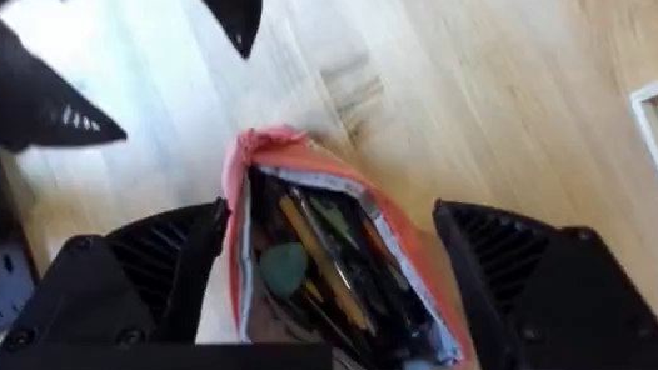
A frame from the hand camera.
Operator: The surface at (8, 311) closer than 60 cm to the lens? Reply YES or NO.
Robot: YES
Operator: The surface at (28, 175) closer than 52 cm to the lens? Reply YES or NO.
Robot: YES
Operator: The surface at (460, 0) closer than 72 cm to the lens? Reply YES or NO.
Robot: YES
Operator: The surface at (498, 36) closer than 100 cm to the lens? Reply YES or NO.
Robot: YES
Operator: The surface at (374, 51) closer than 22 cm to the lens? Reply YES or NO.
Robot: NO
